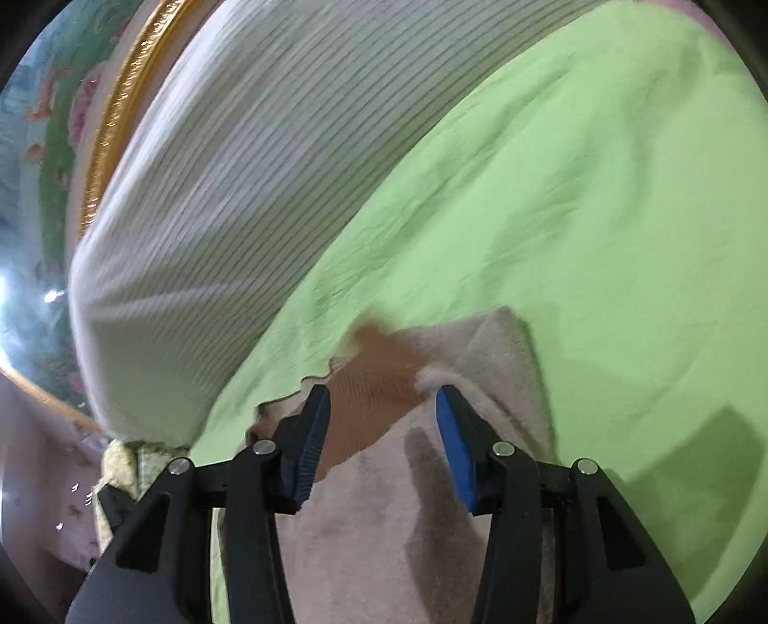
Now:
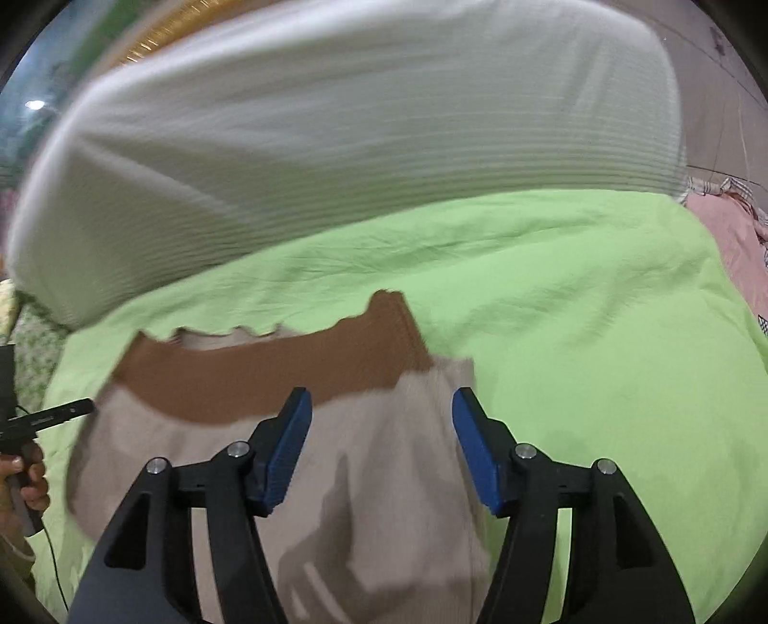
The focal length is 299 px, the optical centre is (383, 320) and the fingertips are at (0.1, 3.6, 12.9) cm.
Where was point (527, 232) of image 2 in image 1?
[505, 125]
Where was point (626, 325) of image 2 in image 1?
[668, 162]
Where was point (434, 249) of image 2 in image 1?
[428, 203]
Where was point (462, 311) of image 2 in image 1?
[480, 253]
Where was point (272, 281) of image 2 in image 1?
[309, 321]
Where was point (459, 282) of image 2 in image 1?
[467, 222]
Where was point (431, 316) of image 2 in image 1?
[454, 276]
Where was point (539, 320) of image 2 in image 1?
[571, 214]
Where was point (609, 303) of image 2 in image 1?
[637, 145]
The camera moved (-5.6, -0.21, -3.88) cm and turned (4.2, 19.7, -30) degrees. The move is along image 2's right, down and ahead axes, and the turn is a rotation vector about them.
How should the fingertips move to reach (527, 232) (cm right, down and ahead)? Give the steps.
In image 1: (505, 125)
Lens distortion: too large to triangulate
Depth by eye: about 28.5 cm
Right of the camera: about 15.4 cm
Down from the camera: about -9.5 cm
Offset = (right, down, depth) - fingertips = (15.4, -9.5, 28.5) - (0.1, 3.6, 12.9) = (15.3, -13.1, 15.6) cm
Between the fingers? no
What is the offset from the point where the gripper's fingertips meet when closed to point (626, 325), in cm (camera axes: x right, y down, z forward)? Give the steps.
In image 1: (668, 162)
Lens distortion: too large to triangulate
Depth by eye: about 19.5 cm
Right of the camera: about 21.0 cm
Down from the camera: about 0.4 cm
Offset = (right, down, depth) - fingertips = (21.0, 0.4, 19.5) - (0.1, 3.6, 12.9) = (20.9, -3.2, 6.6) cm
Between the fingers? no
